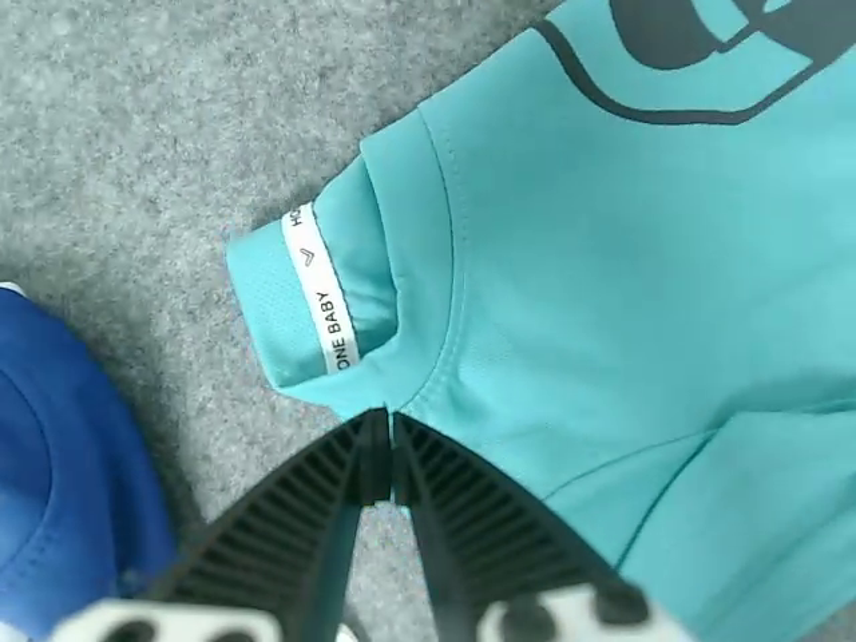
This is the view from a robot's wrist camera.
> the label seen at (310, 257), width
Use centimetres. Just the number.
1.1
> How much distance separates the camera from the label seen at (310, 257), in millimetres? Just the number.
175
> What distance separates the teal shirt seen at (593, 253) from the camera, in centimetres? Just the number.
18.7
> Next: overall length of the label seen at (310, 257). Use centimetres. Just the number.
4.9
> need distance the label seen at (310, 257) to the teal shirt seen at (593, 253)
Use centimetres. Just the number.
8.6
